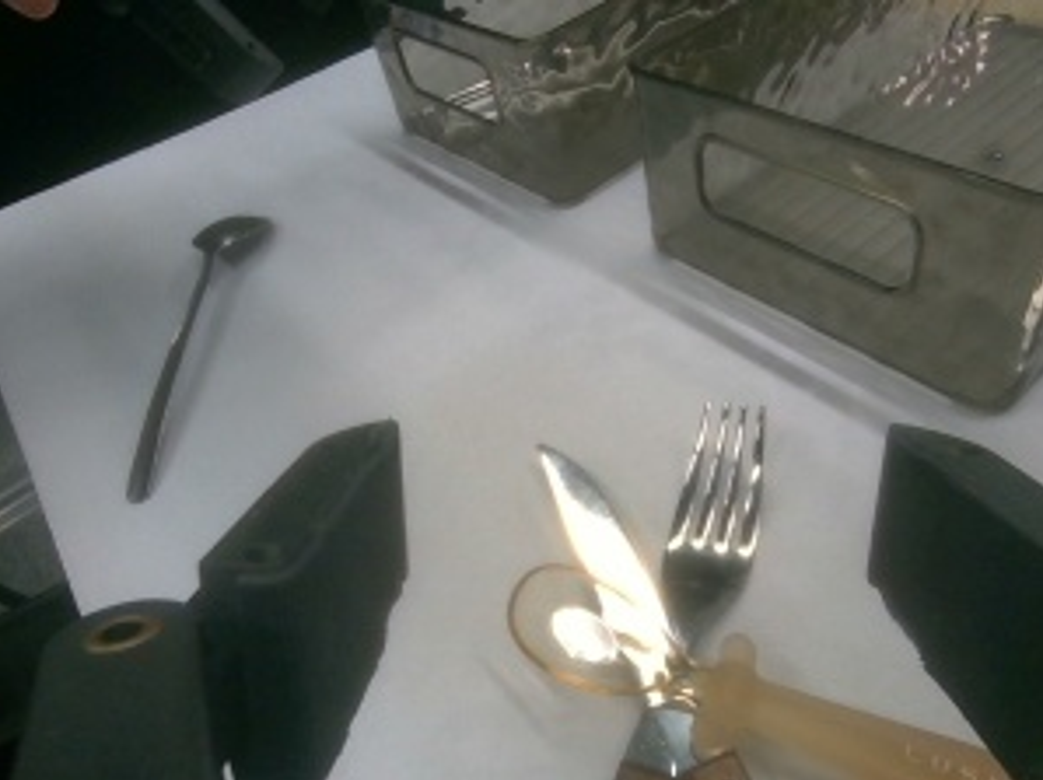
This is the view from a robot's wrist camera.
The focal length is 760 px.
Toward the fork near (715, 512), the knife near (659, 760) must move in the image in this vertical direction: up.
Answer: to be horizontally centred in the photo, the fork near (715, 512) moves left.
